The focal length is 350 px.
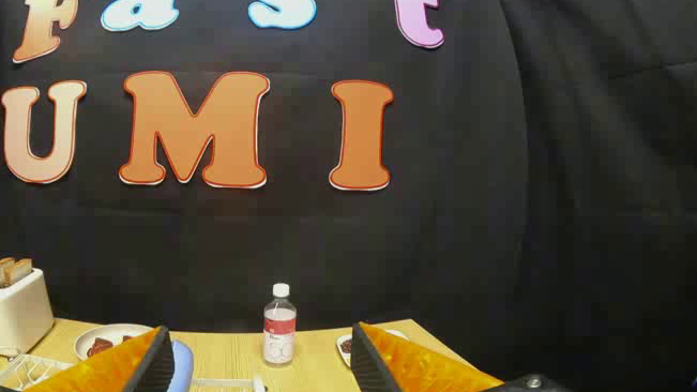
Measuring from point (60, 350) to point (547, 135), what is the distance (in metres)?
1.255

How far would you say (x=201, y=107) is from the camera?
0.716m

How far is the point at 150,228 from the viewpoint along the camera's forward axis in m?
0.703

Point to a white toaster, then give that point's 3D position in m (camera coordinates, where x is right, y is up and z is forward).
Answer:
(8,307), at (-0.553, -0.235, 0.350)

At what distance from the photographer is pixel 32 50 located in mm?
562

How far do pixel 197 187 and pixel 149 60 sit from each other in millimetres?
378

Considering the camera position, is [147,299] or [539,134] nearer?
[147,299]

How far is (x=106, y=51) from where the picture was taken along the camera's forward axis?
0.635 meters

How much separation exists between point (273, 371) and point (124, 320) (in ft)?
1.451

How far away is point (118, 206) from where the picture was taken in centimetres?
67.8

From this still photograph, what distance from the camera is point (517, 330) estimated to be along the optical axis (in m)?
0.842

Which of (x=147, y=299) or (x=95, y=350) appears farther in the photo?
(x=147, y=299)

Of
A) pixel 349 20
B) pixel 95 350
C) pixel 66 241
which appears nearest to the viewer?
pixel 95 350

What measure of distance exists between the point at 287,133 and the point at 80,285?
681 millimetres

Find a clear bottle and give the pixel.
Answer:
[279, 327]

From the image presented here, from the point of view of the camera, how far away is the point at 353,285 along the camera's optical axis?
2.767 ft

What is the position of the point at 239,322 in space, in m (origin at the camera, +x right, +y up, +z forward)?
(-0.248, -0.357, 0.769)

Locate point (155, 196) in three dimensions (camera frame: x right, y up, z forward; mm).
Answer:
(-429, -3, 702)

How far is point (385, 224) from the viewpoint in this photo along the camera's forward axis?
0.856m
